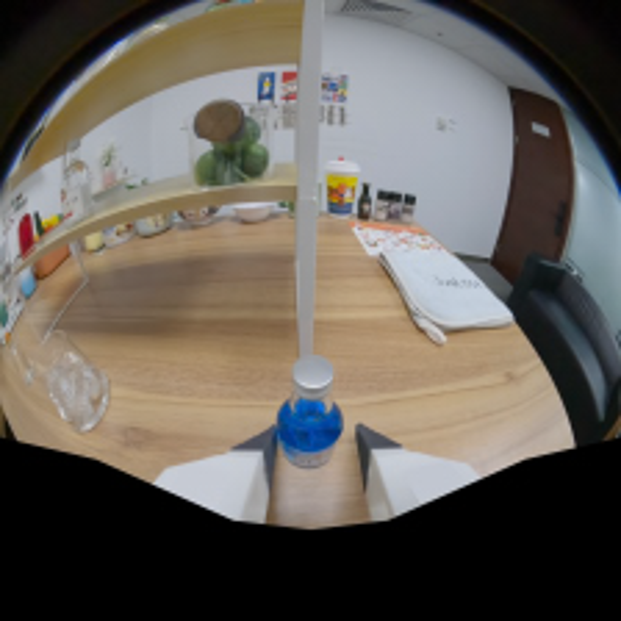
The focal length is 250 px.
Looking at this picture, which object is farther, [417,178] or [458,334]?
[417,178]

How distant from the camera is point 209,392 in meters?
0.20

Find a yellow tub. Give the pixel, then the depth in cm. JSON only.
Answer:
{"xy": [342, 187], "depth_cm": 51.7}

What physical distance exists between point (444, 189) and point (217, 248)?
2217 mm

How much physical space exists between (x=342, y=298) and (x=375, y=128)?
189.9 centimetres

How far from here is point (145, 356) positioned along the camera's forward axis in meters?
0.22

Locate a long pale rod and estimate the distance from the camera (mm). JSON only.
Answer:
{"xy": [309, 181], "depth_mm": 125}

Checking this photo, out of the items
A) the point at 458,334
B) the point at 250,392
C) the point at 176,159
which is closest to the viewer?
the point at 250,392

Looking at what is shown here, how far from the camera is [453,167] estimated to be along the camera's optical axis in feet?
5.36

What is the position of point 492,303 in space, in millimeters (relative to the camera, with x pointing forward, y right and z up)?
(292, 275, 13)

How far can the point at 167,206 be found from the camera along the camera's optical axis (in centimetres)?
12.7

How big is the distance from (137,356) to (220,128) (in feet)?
0.83

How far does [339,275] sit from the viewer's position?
1.178 feet

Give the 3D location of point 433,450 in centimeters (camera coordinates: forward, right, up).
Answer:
(15.7, 10.2, -11.5)

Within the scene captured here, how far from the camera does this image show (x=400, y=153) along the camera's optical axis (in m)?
1.59

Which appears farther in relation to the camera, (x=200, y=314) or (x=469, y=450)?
(x=200, y=314)

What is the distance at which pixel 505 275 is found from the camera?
2069mm

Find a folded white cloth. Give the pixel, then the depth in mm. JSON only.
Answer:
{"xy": [444, 289], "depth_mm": 307}

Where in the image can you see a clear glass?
[73, 386]

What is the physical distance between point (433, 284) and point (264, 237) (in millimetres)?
334

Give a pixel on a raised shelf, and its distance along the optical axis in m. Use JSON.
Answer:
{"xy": [167, 195], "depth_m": 0.130}

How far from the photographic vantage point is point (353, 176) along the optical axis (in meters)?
0.50

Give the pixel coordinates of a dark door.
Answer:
(539, 173)
